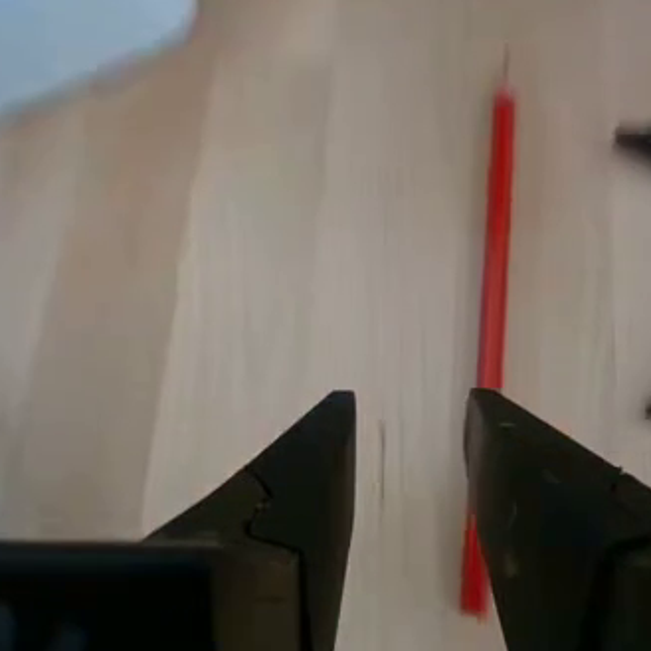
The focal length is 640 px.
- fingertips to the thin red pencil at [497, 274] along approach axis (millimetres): 93
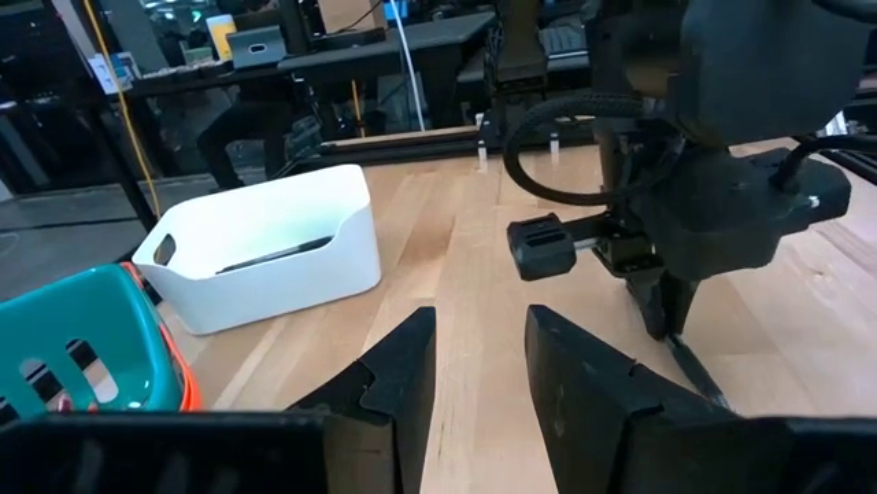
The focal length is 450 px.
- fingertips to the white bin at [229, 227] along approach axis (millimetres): 355
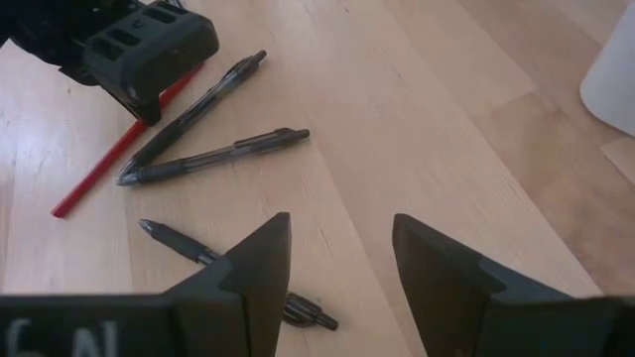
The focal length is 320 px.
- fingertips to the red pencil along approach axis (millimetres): 115
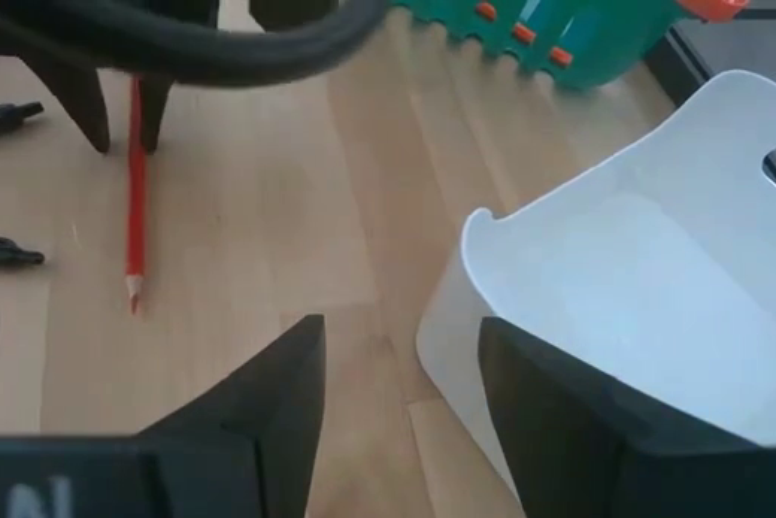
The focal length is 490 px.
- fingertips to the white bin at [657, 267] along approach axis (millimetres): 148
